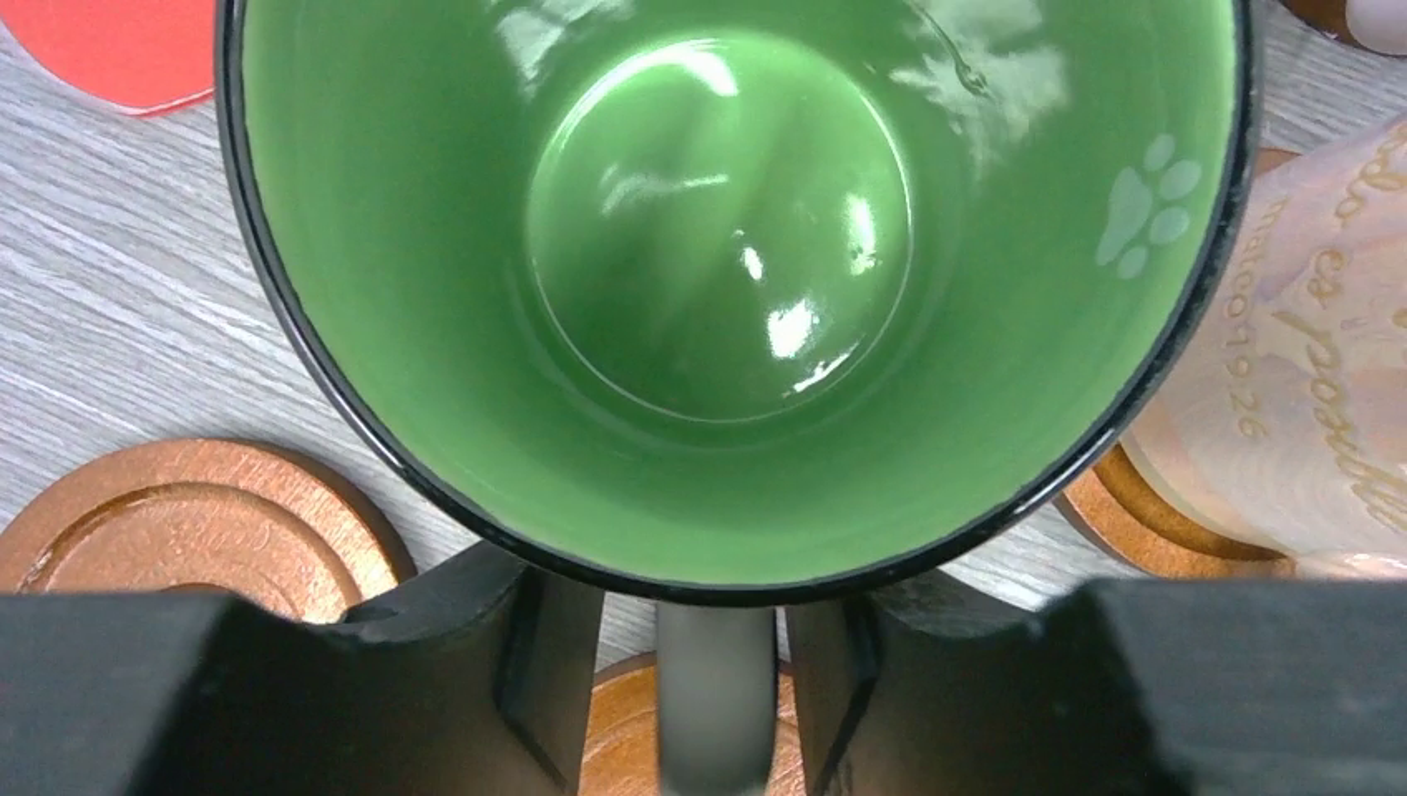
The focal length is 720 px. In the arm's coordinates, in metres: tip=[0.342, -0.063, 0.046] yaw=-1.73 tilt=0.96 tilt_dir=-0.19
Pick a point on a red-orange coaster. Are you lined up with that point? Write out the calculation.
Red-orange coaster: pixel (125, 48)
Going straight down, the gripper lands at: (688, 483)
Gap right in the picture ≈ -0.144 m
Gap up in the picture ≈ 0.112 m
Picture right, in the arm's axes = (cos(yaw), sin(yaw)) = (cos(-1.73), sin(-1.73)) = (-0.159, -0.987)
Picture up, in the arm's axes = (-sin(yaw), cos(yaw)) = (0.987, -0.159)
Move = gap right × picture right + gap up × picture up = -0.144 × (-0.159, -0.987) + 0.112 × (0.987, -0.159) = (0.133, 0.124) m
Goal = tip + move = (0.342, -0.063) + (0.133, 0.124) = (0.475, 0.061) m
Length of the move = √(0.133² + 0.124²) = 0.182 m
Lined up (within 0.02 m)? 0.182 ≥ 0.02, so no
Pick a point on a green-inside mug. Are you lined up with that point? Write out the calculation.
Green-inside mug: pixel (740, 272)
Going straight down, the gripper lands at: (688, 483)
Gap right in the picture ≈ 0.010 m
Gap up in the picture ≈ 0.044 m
Picture right, in the arm's axes = (cos(yaw), sin(yaw)) = (cos(-1.73), sin(-1.73)) = (-0.159, -0.987)
Picture up, in the arm's axes = (-sin(yaw), cos(yaw)) = (0.987, -0.159)
Move = gap right × picture right + gap up × picture up = 0.010 × (-0.159, -0.987) + 0.044 × (0.987, -0.159) = (0.042, -0.017) m
Goal = tip + move = (0.342, -0.063) + (0.042, -0.017) = (0.384, -0.080) m
Length of the move = √(0.042² + (-0.017)²) = 0.045 m
Lined up (within 0.02 m)? 0.045 ≥ 0.02, so no
